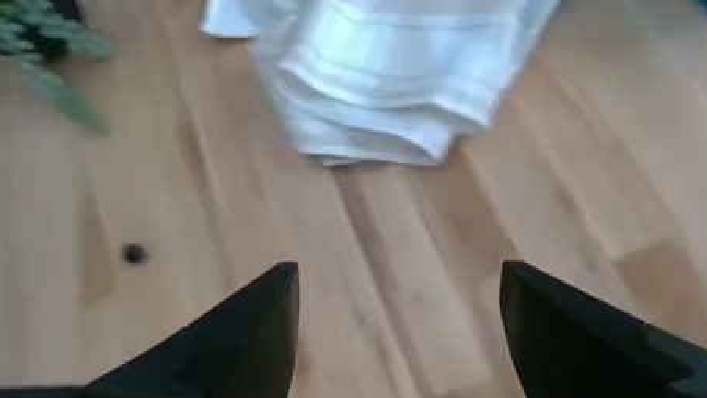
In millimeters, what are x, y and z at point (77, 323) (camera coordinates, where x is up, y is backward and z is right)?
(-93, -377, -205)

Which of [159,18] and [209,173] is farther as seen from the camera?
[159,18]

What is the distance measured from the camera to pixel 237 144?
38.6 centimetres

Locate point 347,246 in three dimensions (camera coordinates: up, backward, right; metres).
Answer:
(-0.031, -0.336, -0.004)

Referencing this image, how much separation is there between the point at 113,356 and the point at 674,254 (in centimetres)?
36.8

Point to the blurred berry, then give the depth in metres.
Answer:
[135, 253], 0.373 metres

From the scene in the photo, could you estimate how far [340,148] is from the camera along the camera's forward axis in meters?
0.339

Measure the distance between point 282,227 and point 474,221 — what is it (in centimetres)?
13.0

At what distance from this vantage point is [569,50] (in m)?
0.333

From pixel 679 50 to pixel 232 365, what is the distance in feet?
1.147

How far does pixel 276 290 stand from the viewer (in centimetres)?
8.9

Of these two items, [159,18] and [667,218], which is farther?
[159,18]

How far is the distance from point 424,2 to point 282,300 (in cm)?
30.8

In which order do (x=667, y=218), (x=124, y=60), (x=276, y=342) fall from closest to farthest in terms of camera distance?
(x=276, y=342)
(x=667, y=218)
(x=124, y=60)

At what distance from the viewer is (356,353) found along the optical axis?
31.3 cm

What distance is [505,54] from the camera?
315 millimetres

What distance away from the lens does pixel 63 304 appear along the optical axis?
0.386m

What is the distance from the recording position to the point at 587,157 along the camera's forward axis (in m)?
0.309
